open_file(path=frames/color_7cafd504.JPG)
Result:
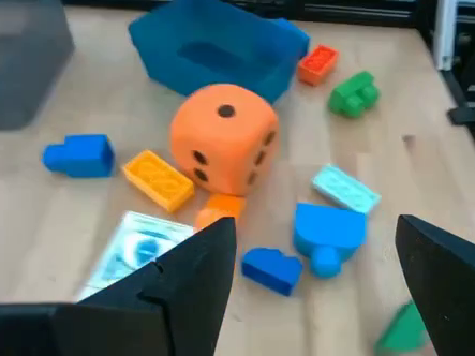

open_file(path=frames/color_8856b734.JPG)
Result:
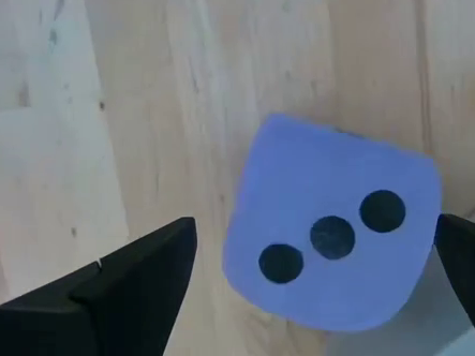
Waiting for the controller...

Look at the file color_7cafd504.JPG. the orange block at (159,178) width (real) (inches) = 1.4
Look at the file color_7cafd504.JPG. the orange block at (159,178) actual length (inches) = 2.8
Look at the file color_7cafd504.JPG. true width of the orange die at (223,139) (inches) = 3.6
